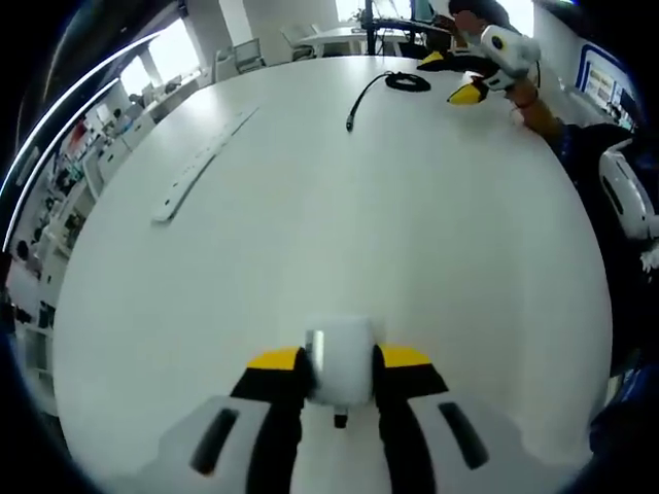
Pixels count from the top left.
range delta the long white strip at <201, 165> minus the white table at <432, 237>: 4.2 inches.
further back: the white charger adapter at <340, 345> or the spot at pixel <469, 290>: The spot at pixel <469, 290>.
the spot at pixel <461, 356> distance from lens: 4.5 inches.
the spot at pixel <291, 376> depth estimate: 3.0 inches.
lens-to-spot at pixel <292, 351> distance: 3.8 inches.
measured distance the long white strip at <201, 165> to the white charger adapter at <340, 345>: 12.6 inches.
